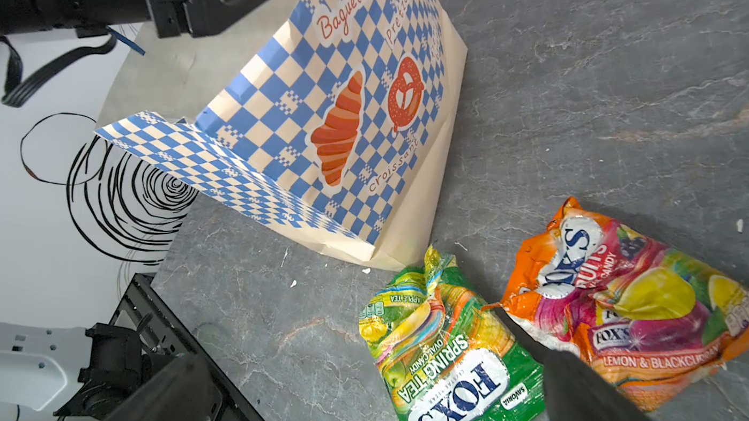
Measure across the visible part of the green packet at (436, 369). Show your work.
True size ≈ 11.1 cm
Opposite edges: (393, 405), (499, 320)
Size in the image = sqrt((499 - 393)^2 + (405 - 320)^2) = 136 px
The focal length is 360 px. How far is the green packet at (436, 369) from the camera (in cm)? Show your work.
Depth = focal length * true size / size in the image = 360 * 11.1 / 136 = 29.4 cm
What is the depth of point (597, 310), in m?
0.245
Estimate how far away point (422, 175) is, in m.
0.339
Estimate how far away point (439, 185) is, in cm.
37.7
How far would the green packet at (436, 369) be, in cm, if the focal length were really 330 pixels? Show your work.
Depth = focal length * true size / size in the image = 330 * 11.1 / 136 = 26.9 cm
